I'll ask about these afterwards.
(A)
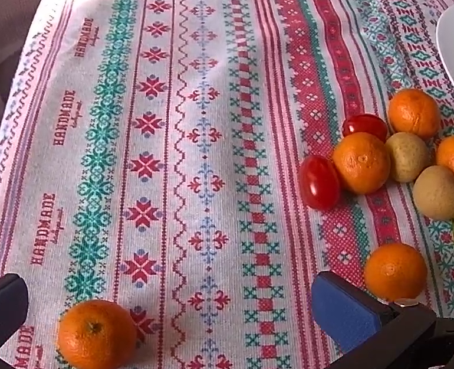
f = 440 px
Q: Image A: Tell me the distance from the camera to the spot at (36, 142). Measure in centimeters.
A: about 22.3 centimeters
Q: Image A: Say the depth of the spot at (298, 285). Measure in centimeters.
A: about 19.8 centimeters
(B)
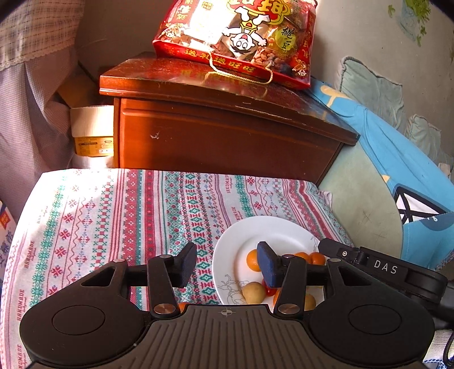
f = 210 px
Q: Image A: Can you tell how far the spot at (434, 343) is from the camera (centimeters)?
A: about 8.6 centimeters
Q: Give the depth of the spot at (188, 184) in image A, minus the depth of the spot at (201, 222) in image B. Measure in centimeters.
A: -7.9 centimeters
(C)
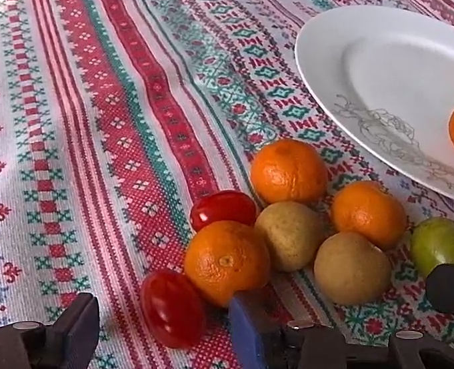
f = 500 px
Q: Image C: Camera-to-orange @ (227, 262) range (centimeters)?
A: about 16.7 centimeters
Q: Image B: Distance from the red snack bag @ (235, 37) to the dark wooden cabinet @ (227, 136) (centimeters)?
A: about 25.0 centimeters
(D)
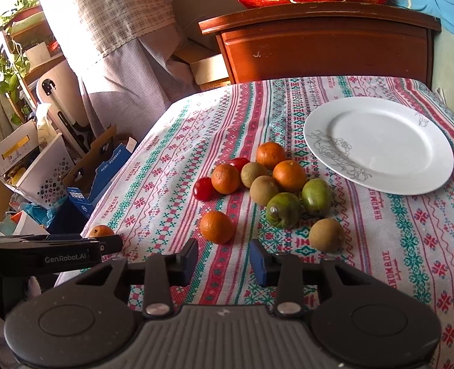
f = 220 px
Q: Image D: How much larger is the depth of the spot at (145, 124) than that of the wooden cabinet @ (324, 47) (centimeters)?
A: about 28.3 centimeters
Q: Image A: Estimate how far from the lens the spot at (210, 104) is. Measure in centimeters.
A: about 24.3 centimeters
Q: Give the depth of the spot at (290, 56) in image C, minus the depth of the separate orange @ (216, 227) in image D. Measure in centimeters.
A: 12.5 centimeters
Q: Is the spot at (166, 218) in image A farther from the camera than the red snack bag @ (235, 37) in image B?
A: no
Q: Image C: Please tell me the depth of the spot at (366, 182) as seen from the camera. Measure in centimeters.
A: about 20.2 centimeters
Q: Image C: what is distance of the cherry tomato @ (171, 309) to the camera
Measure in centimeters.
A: about 15.9 centimeters
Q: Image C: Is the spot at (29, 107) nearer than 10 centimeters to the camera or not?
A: no
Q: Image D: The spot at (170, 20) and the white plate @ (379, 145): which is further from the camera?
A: the spot at (170, 20)
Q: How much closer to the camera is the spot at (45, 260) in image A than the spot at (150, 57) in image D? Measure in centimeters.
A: 30.5 centimeters
